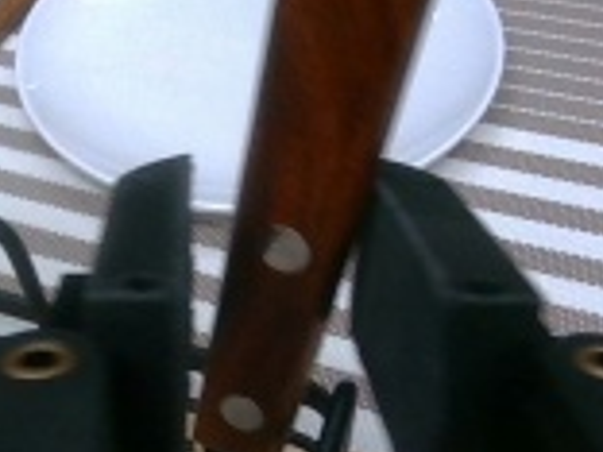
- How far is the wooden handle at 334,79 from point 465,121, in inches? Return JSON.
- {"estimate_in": 10}
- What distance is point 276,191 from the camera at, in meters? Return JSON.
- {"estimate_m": 0.08}
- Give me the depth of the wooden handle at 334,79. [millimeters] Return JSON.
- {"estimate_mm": 75}
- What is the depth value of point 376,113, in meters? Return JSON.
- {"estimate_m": 0.08}
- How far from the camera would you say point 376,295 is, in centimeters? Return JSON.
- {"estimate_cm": 9}
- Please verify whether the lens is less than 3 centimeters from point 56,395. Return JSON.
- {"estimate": false}
